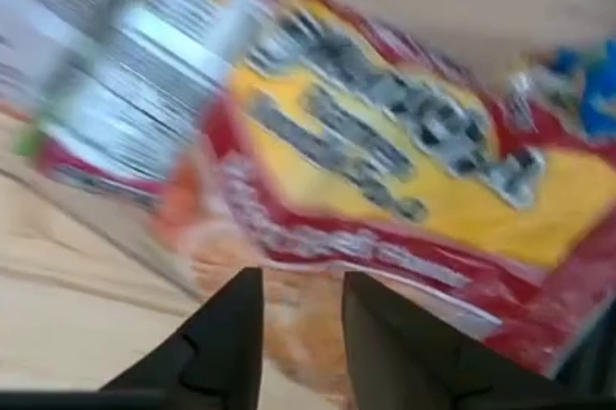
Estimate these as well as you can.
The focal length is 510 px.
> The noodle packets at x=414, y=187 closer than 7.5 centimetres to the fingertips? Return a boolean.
true
